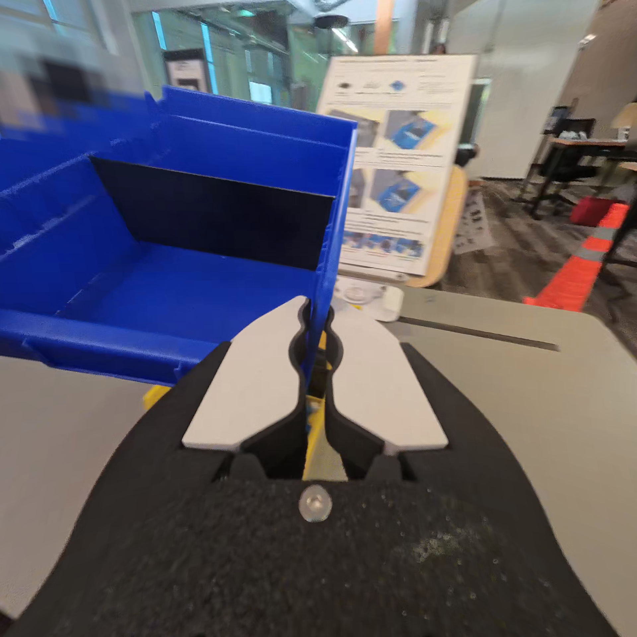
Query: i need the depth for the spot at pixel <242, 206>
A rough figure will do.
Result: 9 inches.
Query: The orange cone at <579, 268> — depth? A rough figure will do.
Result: 60 inches.
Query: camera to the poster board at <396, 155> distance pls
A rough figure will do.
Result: 20 inches.
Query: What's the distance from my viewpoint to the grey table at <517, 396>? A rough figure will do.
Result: 18 inches.
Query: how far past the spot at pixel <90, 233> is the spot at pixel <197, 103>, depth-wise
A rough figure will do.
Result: 3 inches.
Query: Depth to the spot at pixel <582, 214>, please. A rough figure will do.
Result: 129 inches.
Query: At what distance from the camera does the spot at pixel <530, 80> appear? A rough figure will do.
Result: 182 inches.
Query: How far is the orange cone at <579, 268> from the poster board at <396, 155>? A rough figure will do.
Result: 66 inches.
